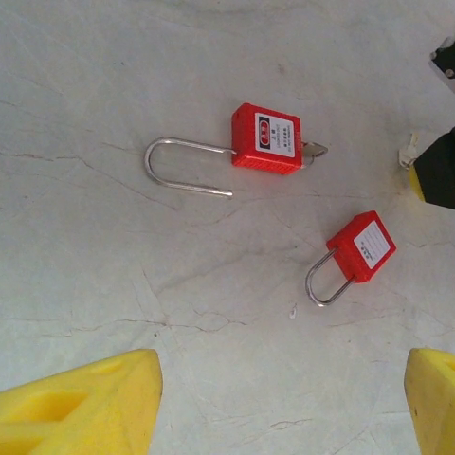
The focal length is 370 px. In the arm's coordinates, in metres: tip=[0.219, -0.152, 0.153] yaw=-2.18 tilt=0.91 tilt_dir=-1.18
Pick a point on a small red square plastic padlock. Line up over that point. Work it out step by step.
Small red square plastic padlock: at (362, 246)
Going straight down, the gripper lands at: (138, 349)
Error right in the image ~ 0.149 m
Error up in the image ~ 0.070 m
Image right, in the arm's axes = (cos(yaw), sin(yaw)) = (cos(-2.18), sin(-2.18)) = (-0.572, -0.820)
Image up, in the arm's axes = (-sin(yaw), cos(yaw)) = (0.820, -0.572)
Move = error right * image right + error up * image up = 0.149 * (-0.572, -0.820) + 0.070 * (0.820, -0.572) = (-0.028, -0.162) m
New position = tip + move = (0.219, -0.152) + (-0.028, -0.162) = (0.191, -0.314) m
Length of the move = sqrt((-0.028)**2 + (-0.162)**2) = 0.164 m
Lined up before moving (within 0.02 m)? 0.164 >= 0.02, so no
